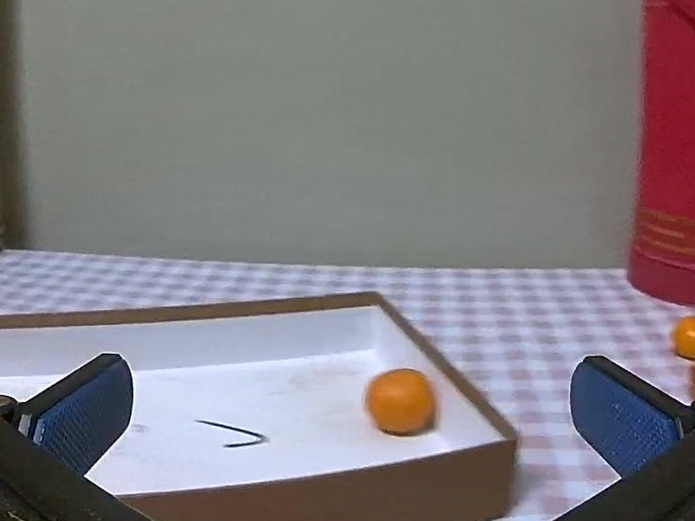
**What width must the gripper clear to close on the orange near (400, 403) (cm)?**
That'd be about 3.8 centimeters.

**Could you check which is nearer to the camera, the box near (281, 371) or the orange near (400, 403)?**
The closer one is the orange.

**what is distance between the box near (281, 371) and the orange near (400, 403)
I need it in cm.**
Just about 11.4 centimeters.

